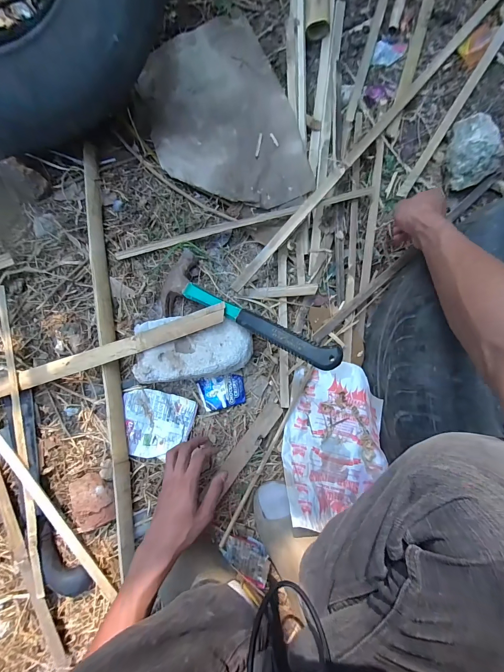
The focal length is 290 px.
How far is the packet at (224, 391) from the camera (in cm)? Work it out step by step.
Opposite edges: (199, 396), (245, 389)
True size parallel to the image plane ≈ 8.6 cm
Size in pixels = √((245 - 199)² + (396 - 389)²) = 47 px
Distance from the camera = focal length × true size / size in pixels = 290 × 8.6 / 47 = 53.1 cm
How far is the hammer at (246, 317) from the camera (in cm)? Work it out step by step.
Opposite edges: (172, 266), (332, 369)
True size parallel to the image plane ≈ 30.7 cm
Size in pixels = √((332 - 172)² + (369 - 266)²) = 190 px
Distance from the camera = focal length × true size / size in pixels = 290 × 30.7 / 190 = 46.9 cm
